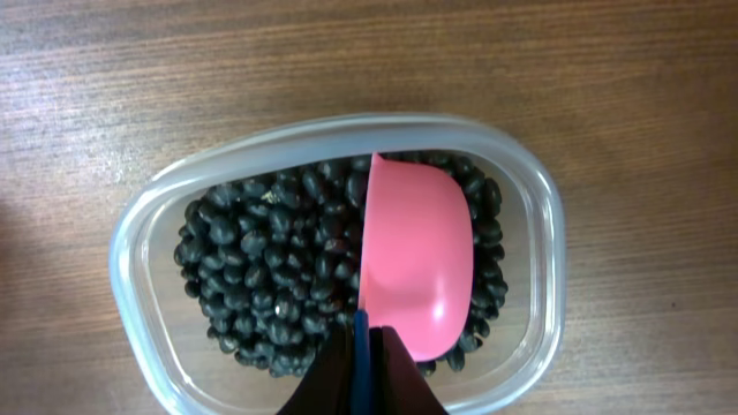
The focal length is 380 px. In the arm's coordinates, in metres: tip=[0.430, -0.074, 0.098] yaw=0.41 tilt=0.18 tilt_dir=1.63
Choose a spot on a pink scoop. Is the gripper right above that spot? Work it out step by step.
Pink scoop: at (419, 246)
Spot straight below the gripper: (360, 297)
Gap right in the picture ≈ 0.019 m
Gap up in the picture ≈ 0.016 m
Picture right, in the arm's axes = (cos(yaw), sin(yaw)) = (cos(0.41), sin(0.41)) = (0.917, 0.399)
Picture up, in the arm's axes = (-sin(yaw), cos(yaw)) = (-0.399, 0.917)
Move = gap right × picture right + gap up × picture up = 0.019 × (0.917, 0.399) + 0.016 × (-0.399, 0.917) = (0.011, 0.022) m
New position = tip + move = (0.430, -0.074) + (0.011, 0.022) = (0.441, -0.052) m
Distance to move = √(0.011² + 0.022²) = 0.025 m
Lined up (within 0.02 m)? 0.025 ≥ 0.02, so no
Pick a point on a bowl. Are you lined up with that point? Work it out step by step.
Bowl: at (201, 370)
Spot straight below the gripper: (360, 297)
Gap right in the picture ≈ -0.093 m
Gap up in the picture ≈ -0.095 m
Picture right, in the arm's axes = (cos(yaw), sin(yaw)) = (cos(0.41), sin(0.41)) = (0.917, 0.399)
Picture up, in the arm's axes = (-sin(yaw), cos(yaw)) = (-0.399, 0.917)
Move = gap right × picture right + gap up × picture up = -0.093 × (0.917, 0.399) + (-0.095) × (-0.399, 0.917) = (-0.047, -0.124) m
New position = tip + move = (0.430, -0.074) + (-0.047, -0.124) = (0.383, -0.198) m
Distance to move = √((-0.047)² + (-0.124)²) = 0.133 m
Lined up (within 0.02 m)? 0.133 ≥ 0.02, so no
